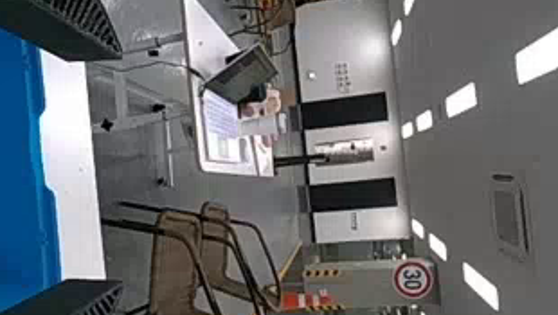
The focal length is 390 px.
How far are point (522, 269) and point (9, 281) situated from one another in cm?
448.7

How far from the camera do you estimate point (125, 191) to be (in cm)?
201.3

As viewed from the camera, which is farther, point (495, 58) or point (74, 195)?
point (495, 58)

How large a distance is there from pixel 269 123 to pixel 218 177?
1.961 meters

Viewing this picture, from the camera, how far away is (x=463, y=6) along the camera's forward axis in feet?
15.982

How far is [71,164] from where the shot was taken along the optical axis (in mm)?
541

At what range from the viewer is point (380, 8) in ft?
27.091

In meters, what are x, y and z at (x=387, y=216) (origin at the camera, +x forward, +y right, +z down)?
(9.210, 2.542, 1.397)

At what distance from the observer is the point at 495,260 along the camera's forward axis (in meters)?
4.539

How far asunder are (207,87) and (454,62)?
4.997 metres

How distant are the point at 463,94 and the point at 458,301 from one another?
11.103ft

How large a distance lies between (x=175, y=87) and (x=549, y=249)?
3353 millimetres

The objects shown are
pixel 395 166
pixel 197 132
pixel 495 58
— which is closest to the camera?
pixel 197 132

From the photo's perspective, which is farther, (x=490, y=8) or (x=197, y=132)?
(x=490, y=8)

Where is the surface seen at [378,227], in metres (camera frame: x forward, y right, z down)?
(9.277, 2.351, 1.664)

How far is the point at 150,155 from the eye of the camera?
2.337 m

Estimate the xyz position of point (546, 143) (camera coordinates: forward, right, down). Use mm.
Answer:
(3255, 2184, -116)

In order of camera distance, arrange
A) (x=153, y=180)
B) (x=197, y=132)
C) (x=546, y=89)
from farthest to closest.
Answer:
(x=546, y=89) → (x=153, y=180) → (x=197, y=132)

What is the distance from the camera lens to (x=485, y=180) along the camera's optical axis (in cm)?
466.5

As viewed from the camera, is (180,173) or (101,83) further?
(180,173)

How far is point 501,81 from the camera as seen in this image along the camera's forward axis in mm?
4011

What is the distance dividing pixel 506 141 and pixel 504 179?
385mm

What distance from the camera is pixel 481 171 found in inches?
187.95
